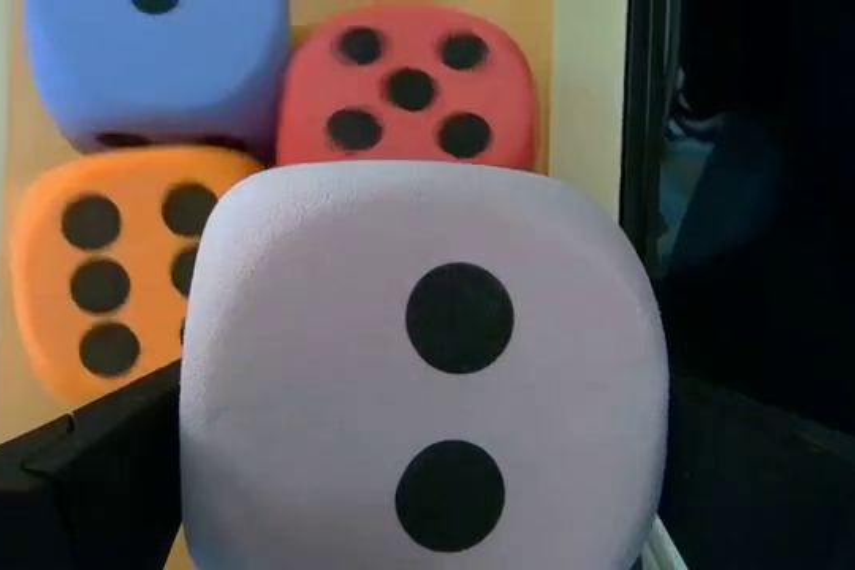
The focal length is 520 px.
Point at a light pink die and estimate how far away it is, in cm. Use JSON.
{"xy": [423, 364], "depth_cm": 8.3}
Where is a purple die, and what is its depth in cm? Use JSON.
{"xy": [152, 64], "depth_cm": 16.4}
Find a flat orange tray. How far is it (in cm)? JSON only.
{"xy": [578, 95], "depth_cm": 27.1}
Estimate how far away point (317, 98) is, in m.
0.16
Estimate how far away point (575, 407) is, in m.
0.08
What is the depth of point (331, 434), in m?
0.08
